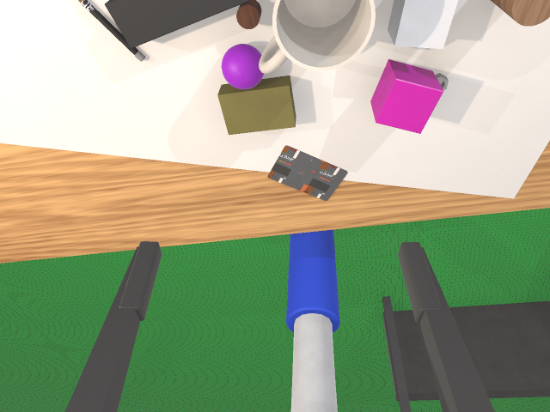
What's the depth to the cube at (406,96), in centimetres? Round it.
39

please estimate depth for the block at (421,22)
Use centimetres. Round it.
35

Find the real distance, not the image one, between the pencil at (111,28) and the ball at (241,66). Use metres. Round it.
0.14

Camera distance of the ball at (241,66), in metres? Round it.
0.39

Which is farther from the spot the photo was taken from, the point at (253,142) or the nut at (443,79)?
point at (253,142)

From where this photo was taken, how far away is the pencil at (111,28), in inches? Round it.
16

